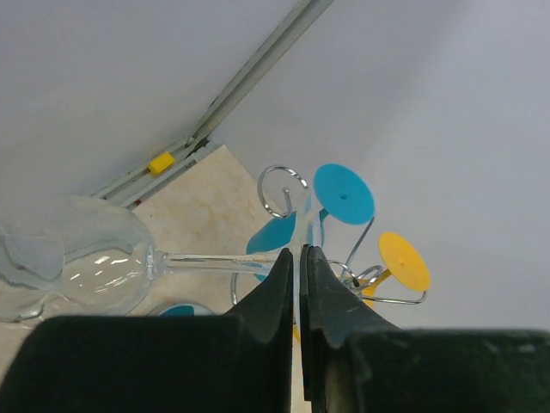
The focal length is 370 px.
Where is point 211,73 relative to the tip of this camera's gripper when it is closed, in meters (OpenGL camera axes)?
(-0.103, 0.213, -0.399)

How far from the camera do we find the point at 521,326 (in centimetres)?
3.2

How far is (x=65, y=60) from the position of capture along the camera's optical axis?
0.895 feet

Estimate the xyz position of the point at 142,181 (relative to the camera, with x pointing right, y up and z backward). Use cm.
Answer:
(-23.8, 4.6, -68.7)

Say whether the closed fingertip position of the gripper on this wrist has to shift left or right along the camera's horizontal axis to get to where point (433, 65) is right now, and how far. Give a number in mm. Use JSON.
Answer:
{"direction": "right", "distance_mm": 225}

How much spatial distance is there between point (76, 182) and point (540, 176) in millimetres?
681

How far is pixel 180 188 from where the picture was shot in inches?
26.57

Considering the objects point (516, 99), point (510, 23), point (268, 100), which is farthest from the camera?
point (268, 100)

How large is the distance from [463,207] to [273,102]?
15.37 inches

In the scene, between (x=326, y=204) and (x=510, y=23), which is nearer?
(x=326, y=204)

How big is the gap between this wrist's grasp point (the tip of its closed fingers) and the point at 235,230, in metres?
0.570

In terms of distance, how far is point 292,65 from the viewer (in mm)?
636

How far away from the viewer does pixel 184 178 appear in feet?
2.261

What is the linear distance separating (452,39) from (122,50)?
43.5cm

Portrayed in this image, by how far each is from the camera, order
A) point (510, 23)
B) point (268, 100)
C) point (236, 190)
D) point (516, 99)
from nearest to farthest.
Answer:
point (510, 23) → point (516, 99) → point (268, 100) → point (236, 190)

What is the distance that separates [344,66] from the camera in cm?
59.6

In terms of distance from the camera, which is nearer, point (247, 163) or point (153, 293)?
point (153, 293)

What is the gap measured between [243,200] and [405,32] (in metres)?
0.419

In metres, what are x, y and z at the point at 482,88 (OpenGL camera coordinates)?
(0.303, 0.173, -0.518)

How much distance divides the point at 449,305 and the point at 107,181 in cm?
69.7

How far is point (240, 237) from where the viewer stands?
71.1 centimetres

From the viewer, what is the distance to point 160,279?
0.579 m

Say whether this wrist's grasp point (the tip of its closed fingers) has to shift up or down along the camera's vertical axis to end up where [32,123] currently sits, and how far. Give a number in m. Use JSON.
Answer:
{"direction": "up", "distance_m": 0.086}

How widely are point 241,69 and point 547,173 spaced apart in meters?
0.522

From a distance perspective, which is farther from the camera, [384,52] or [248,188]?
[248,188]

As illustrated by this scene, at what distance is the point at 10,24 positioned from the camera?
0.212 m

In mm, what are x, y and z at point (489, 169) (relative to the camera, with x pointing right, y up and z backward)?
(347, 59, -575)
